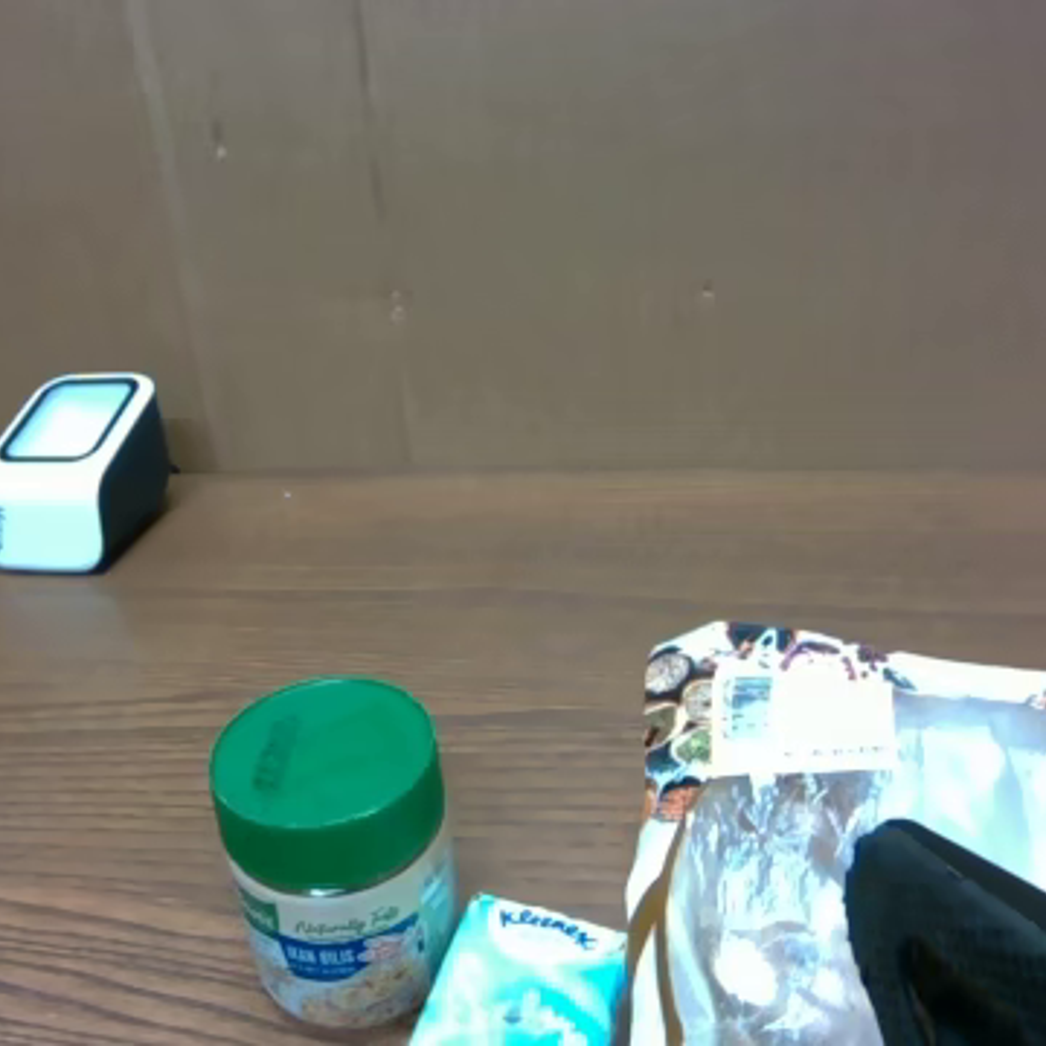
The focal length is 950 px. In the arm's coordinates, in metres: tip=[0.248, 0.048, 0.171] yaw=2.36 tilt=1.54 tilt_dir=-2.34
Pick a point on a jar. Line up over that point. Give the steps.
Jar: pixel (326, 849)
Where the gripper would land: below the picture
Error right in the picture ≈ -0.034 m
Error up in the picture ≈ 0.112 m
Picture right, in the arm's axes = (cos(yaw), sin(yaw)) = (cos(2.36), sin(2.36)) = (-0.710, 0.704)
Picture up, in the arm's axes = (-sin(yaw), cos(yaw)) = (-0.704, -0.710)
Move = error right × picture right + error up × picture up = -0.034 × (-0.710, 0.704) + 0.112 × (-0.704, -0.710) = (-0.055, -0.103) m
Goal = tip + move = (0.248, 0.048) + (-0.055, -0.103) = (0.193, -0.055) m
Distance to move = √((-0.055)² + (-0.103)²) = 0.117 m
Lined up before moving (within 0.02 m)? 0.117 ≥ 0.02, so no
